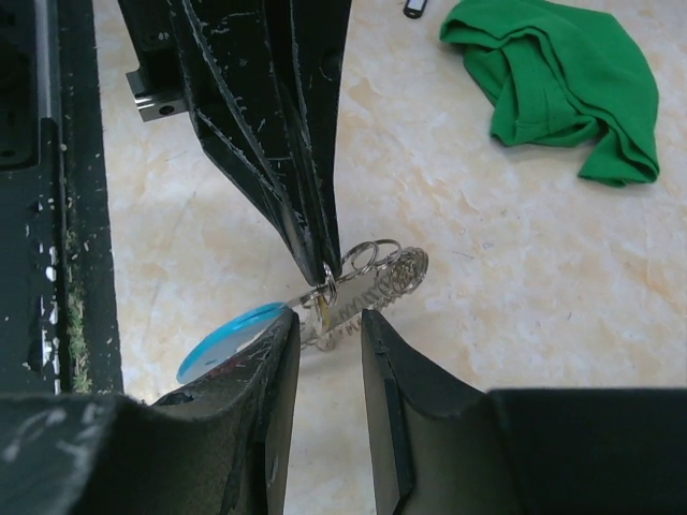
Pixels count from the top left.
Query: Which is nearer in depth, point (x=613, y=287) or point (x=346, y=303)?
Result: Point (x=346, y=303).
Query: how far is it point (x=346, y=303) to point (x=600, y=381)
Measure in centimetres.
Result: 27.5 cm.
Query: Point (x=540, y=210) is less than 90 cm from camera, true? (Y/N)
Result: Y.
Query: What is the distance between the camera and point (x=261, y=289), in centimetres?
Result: 33.8 cm.
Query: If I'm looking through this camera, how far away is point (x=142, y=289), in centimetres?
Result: 32.8 cm.
